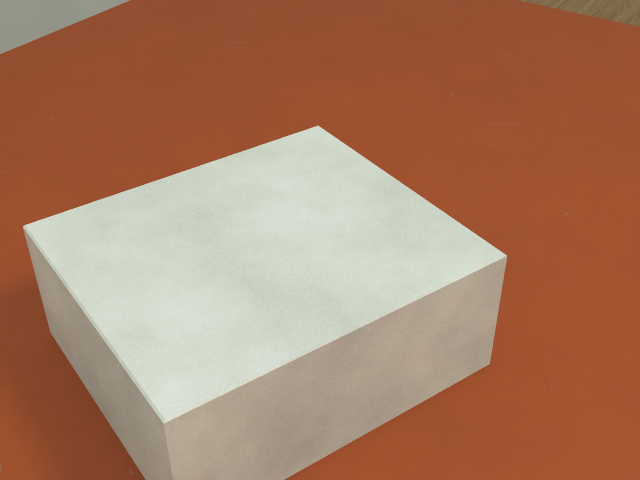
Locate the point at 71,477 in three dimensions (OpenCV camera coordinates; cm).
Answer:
(-8.5, 8.1, 28.5)

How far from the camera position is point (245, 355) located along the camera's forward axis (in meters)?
0.255

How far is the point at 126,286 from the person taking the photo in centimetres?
28.2

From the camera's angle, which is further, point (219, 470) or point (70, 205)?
point (70, 205)

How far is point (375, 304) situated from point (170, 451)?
3.14 inches

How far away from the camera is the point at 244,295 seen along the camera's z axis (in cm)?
27.8

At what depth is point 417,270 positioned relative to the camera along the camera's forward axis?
11.34 inches

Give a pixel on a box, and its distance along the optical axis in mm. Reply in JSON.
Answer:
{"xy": [264, 307], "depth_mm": 273}

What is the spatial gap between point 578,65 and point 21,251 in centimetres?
36.7

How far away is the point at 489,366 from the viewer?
1.074ft

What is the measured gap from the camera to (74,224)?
0.311 metres

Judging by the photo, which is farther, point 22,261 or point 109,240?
point 22,261

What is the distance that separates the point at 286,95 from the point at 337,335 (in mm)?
282

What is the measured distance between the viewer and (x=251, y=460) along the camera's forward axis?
10.51 inches

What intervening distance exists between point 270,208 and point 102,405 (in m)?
0.095

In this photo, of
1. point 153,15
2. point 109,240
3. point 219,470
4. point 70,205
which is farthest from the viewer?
point 153,15

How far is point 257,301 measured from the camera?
27.5cm

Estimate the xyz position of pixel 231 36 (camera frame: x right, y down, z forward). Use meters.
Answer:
(-0.062, -0.143, 0.590)
